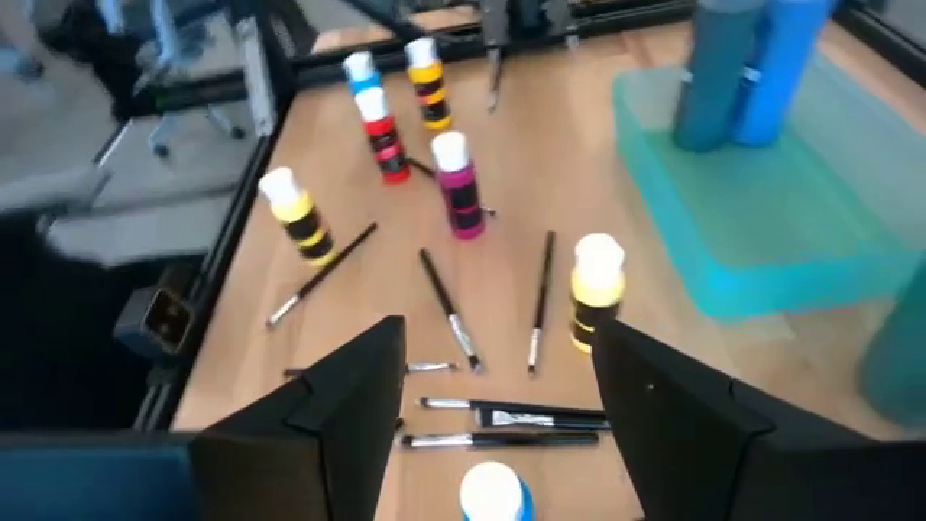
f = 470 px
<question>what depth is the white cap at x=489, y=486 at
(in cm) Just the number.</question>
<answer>20.5</answer>
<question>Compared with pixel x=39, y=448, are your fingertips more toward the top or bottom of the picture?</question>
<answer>top</answer>
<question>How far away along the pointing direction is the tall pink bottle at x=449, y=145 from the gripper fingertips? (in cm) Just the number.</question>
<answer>28.5</answer>
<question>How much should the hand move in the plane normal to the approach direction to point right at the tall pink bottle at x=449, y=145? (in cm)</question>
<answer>left by 2.1 / up by 0.8</answer>
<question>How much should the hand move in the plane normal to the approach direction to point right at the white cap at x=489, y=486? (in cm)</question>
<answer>right by 0.2 / down by 11.1</answer>
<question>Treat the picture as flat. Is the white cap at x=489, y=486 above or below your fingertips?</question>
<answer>below</answer>
